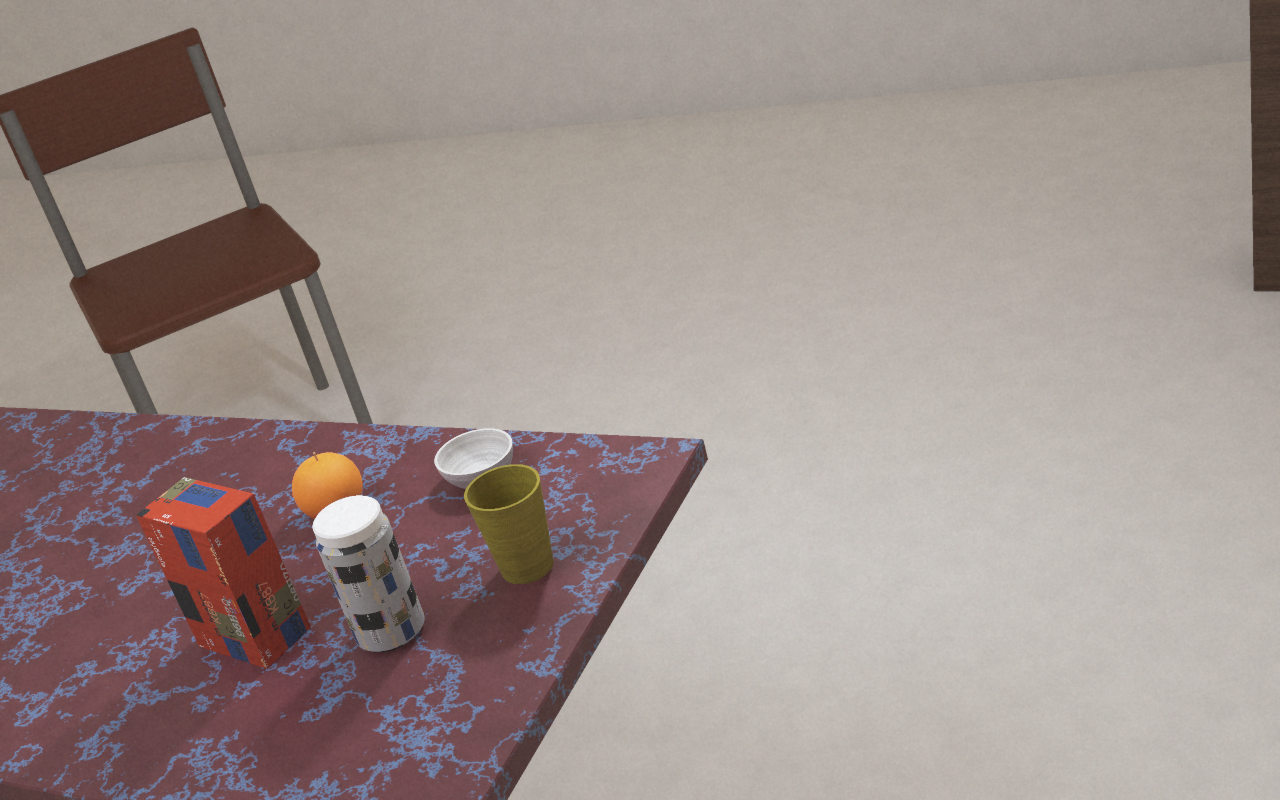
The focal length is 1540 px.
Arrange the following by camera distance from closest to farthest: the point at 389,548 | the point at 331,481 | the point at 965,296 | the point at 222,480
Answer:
the point at 389,548 → the point at 331,481 → the point at 222,480 → the point at 965,296

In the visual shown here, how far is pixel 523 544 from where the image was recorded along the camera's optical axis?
1469 mm

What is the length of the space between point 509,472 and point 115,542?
52.3 centimetres

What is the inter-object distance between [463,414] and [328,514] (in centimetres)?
185.5

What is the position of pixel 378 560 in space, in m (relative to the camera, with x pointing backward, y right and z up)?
(-1.403, -0.238, -0.146)

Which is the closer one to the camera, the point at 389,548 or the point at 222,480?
the point at 389,548

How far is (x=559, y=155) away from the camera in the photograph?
4398 mm

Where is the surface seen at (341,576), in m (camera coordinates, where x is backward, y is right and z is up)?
(-1.405, -0.272, -0.161)

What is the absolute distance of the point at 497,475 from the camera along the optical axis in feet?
4.929

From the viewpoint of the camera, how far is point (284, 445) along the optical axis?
1.834 m

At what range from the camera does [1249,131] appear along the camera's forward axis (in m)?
3.582

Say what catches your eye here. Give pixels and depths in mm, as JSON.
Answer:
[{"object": "jar", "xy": [368, 573], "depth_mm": 1403}, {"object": "cup", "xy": [514, 524], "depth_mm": 1452}]

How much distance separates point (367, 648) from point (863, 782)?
3.124ft

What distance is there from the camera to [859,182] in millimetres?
3810

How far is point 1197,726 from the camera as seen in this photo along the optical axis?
2107 mm

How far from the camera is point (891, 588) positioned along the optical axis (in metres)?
2.489

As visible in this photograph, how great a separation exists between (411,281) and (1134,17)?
1963 millimetres

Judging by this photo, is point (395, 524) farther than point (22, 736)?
Yes
